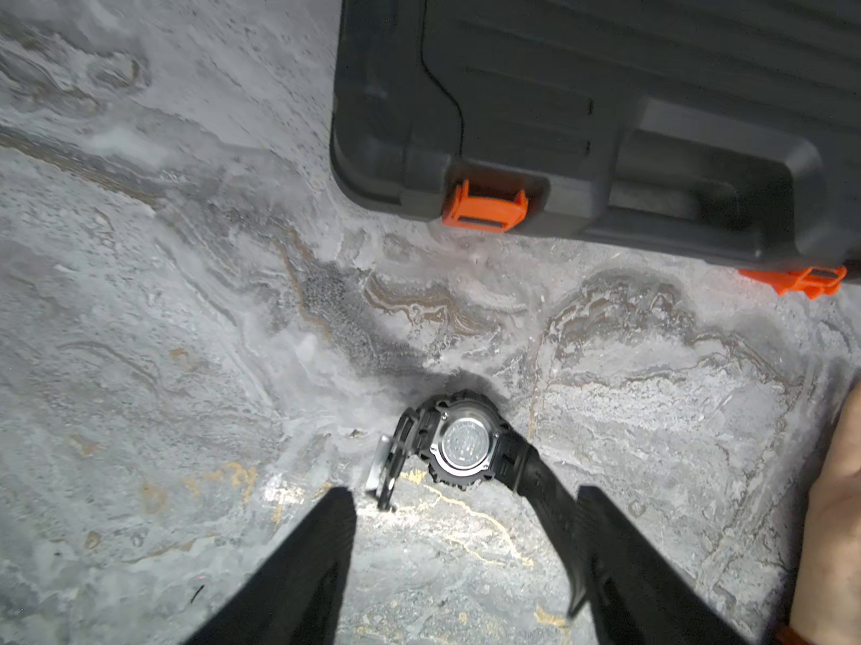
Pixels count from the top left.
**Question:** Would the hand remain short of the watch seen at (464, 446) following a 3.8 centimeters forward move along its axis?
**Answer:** Yes

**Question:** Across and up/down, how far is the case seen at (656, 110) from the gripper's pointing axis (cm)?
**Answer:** The alignment correction needed for the case seen at (656, 110) in the end effector's frame is 9.0 centimeters to the right and 8.8 centimeters up.

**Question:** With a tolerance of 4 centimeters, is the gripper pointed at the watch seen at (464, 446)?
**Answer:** No

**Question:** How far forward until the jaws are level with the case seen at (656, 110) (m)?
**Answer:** In the gripper's forward direction, the gap from the tips to the case seen at (656, 110) measures 0.128 meters.

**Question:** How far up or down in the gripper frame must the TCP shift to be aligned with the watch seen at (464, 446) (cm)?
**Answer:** In the end effector's frame, the vertical correction needed to align with the watch seen at (464, 446) is 7.8 centimeters down.

